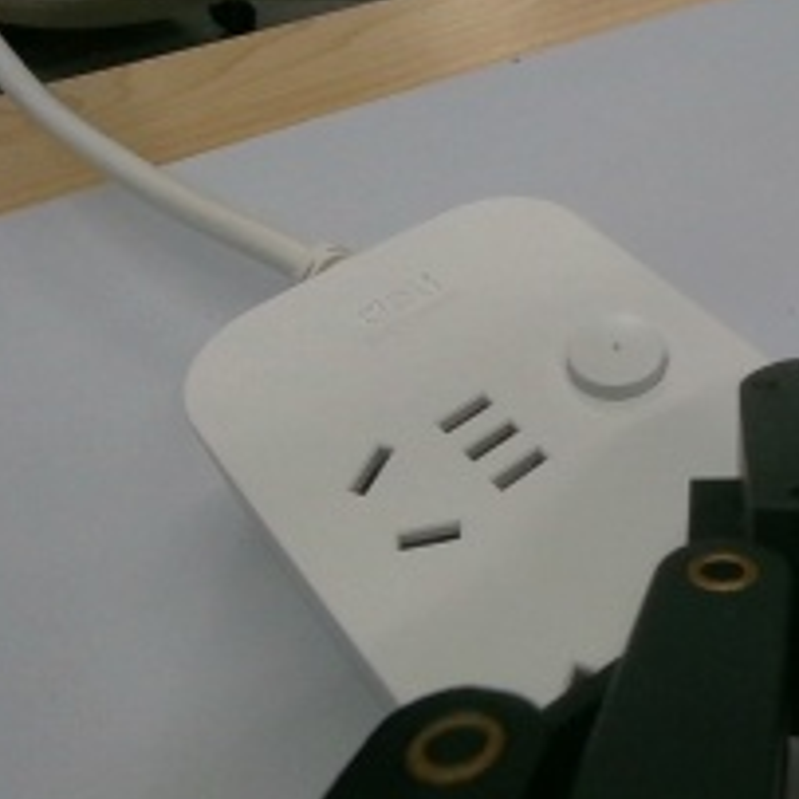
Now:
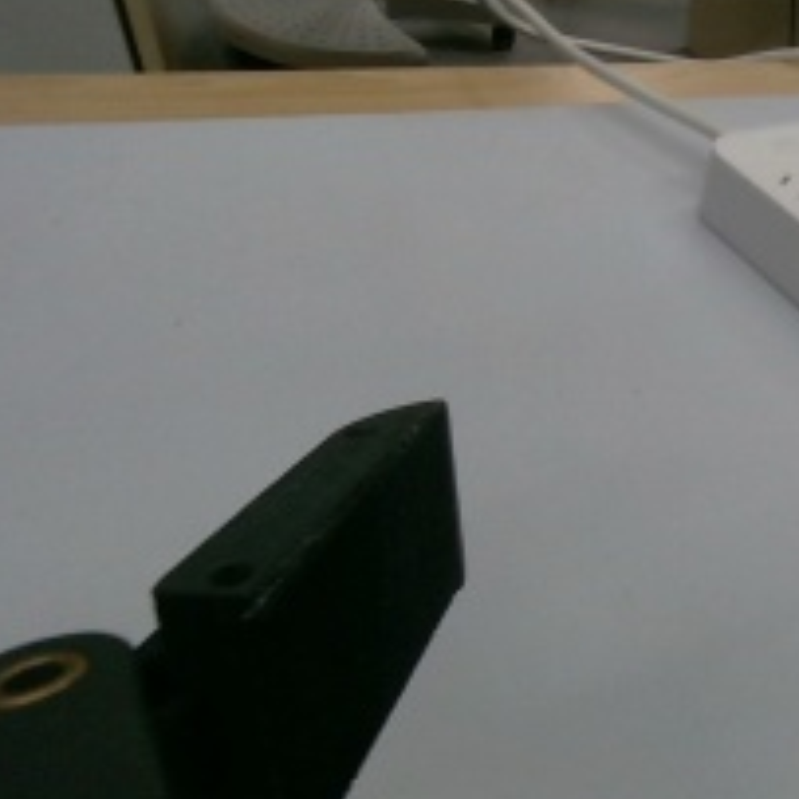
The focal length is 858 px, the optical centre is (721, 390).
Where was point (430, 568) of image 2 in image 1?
on the gripper
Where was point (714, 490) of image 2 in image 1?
out of view
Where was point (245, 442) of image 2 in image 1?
out of view
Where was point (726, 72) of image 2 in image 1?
[440, 8]
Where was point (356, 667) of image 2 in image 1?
on the gripper
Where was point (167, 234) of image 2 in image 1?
out of view
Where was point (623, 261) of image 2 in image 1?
out of view
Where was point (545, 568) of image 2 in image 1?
out of view
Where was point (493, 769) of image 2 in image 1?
out of view
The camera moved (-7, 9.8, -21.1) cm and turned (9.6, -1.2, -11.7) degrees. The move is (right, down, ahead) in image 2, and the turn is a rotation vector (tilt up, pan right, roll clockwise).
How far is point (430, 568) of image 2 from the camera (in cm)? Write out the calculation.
In image 1: it moves with the camera, so can't triangulate
Depth by eye: about 9.1 cm
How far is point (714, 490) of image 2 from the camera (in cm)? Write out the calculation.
In image 1: out of view, so can't triangulate
Depth by eye: about 24.2 cm
